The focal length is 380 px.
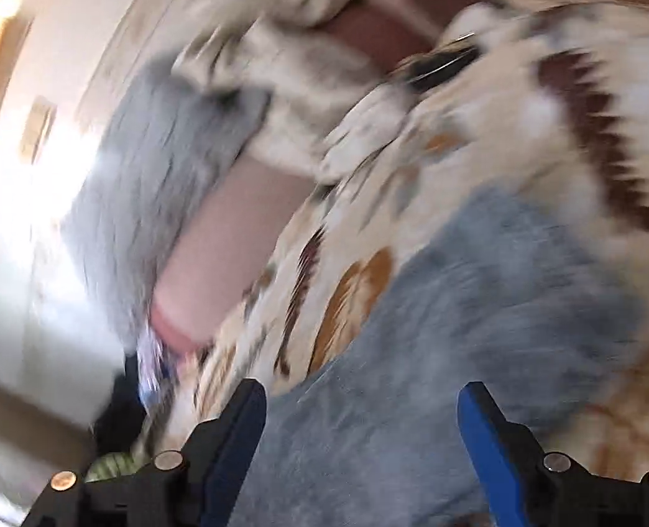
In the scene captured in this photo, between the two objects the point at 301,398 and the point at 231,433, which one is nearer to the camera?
the point at 231,433

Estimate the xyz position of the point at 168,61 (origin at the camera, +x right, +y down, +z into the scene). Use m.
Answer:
(-0.336, -0.427, 0.678)

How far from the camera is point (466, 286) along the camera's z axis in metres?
0.209

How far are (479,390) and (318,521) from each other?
198mm

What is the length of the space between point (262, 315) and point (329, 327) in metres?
0.223

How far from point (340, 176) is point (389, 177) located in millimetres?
103

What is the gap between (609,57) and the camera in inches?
7.11

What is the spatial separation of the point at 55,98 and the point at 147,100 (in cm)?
39.4

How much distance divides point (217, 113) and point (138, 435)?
819 mm

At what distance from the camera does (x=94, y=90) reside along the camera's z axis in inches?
29.96

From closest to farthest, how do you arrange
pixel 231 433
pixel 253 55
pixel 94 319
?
pixel 231 433 → pixel 253 55 → pixel 94 319

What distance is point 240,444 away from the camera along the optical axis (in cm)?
9.3

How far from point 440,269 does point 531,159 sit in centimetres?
11.3

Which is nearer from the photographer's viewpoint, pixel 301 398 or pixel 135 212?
pixel 301 398

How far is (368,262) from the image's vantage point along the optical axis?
14.85 inches

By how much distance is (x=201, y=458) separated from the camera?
0.261 feet

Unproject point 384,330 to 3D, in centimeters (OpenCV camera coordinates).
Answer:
(4.1, 4.6, 25.6)

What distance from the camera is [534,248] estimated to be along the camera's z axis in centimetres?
18.8

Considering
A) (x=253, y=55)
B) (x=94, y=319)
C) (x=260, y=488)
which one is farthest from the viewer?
(x=94, y=319)

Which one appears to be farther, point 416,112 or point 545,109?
point 416,112

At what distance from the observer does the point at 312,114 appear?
548 mm

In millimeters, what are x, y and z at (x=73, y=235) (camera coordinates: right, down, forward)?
(-640, -80, 818)

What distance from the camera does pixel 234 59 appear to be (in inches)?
22.09
